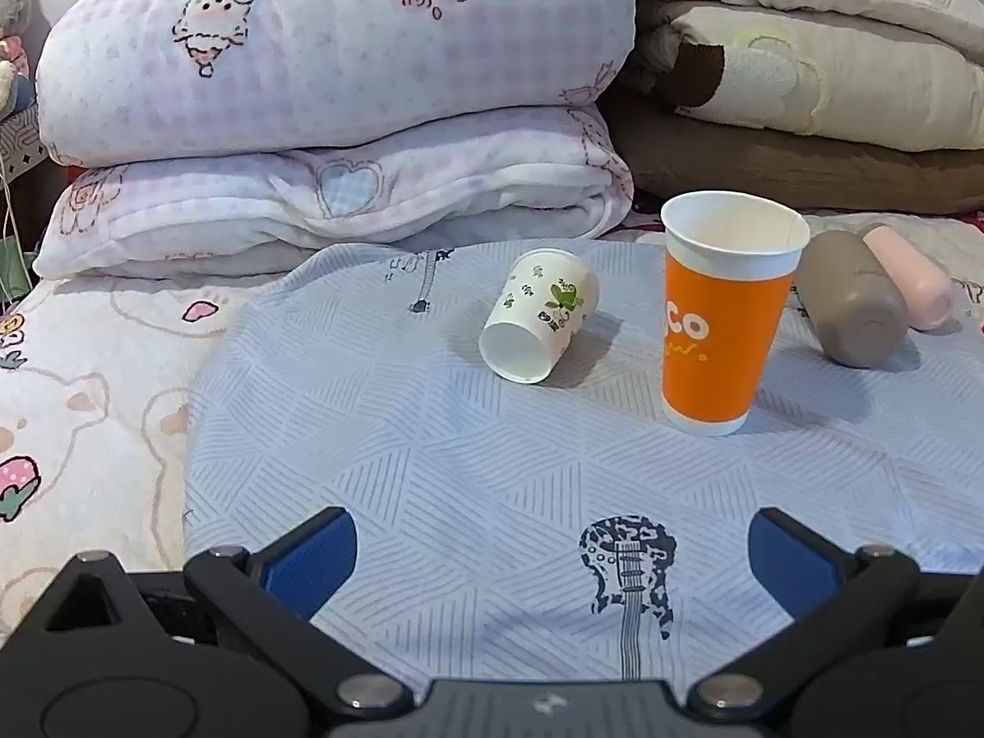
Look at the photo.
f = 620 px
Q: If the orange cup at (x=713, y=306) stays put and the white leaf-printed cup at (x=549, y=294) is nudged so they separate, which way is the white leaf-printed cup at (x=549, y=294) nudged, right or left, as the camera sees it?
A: Left.
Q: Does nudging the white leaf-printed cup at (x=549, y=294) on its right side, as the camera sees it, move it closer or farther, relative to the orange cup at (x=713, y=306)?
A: Farther.
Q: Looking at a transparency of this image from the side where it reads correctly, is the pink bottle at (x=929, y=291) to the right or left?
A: Right.
